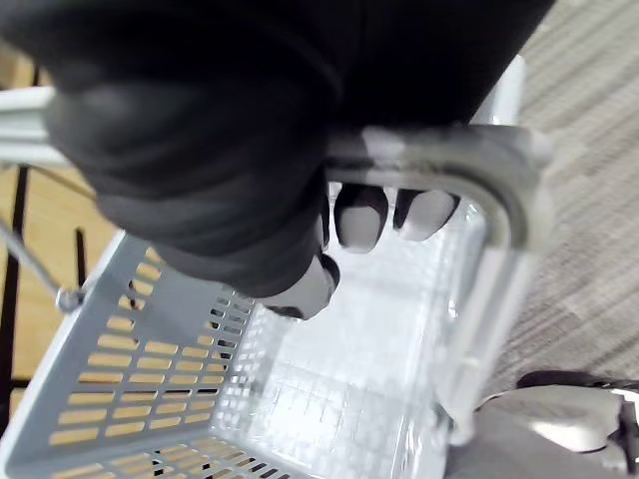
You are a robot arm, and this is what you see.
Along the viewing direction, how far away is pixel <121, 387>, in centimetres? 24.8
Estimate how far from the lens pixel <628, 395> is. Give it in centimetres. 39.1
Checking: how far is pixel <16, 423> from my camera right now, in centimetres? 19.1
